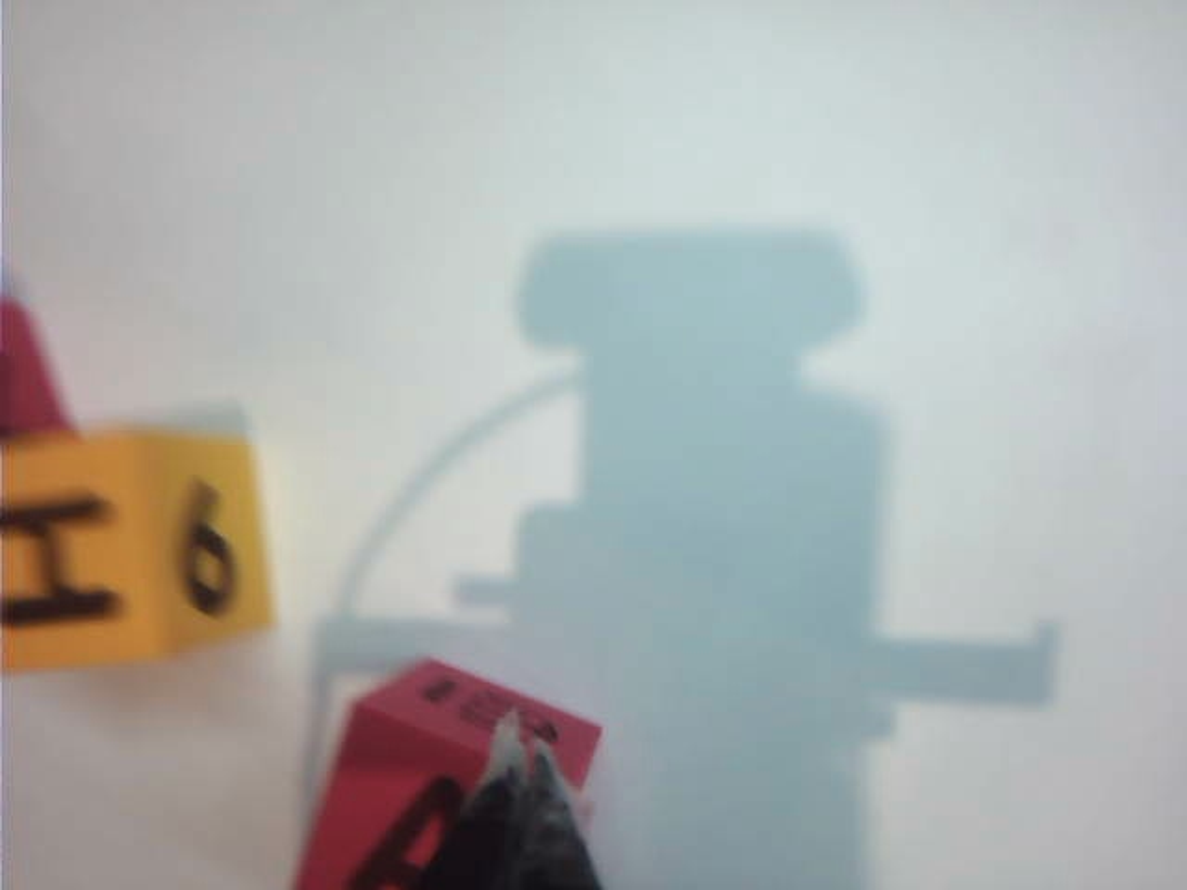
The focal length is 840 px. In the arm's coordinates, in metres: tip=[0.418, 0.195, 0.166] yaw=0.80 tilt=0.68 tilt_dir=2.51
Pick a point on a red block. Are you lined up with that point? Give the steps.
Red block: pixel (30, 406)
Where the gripper would land if it went straight down: (630, 644)
Gap right in the picture ≈ -0.162 m
Gap up in the picture ≈ 0.060 m
Picture right, in the arm's axes = (cos(yaw), sin(yaw)) = (cos(0.80), sin(0.80)) = (0.697, 0.717)
Picture up, in the arm's axes = (-sin(yaw), cos(yaw)) = (-0.717, 0.697)
Move = gap right * picture right + gap up * picture up = -0.162 * (0.697, 0.717) + 0.060 * (-0.717, 0.697) = (-0.156, -0.074) m
Target = tip + move = (0.418, 0.195) + (-0.156, -0.074) = (0.262, 0.121) m
Distance to move = sqrt((-0.156)^2 + (-0.074)^2) = 0.173 m
Lined up (within 0.02 m)? 0.173 >= 0.02, so no
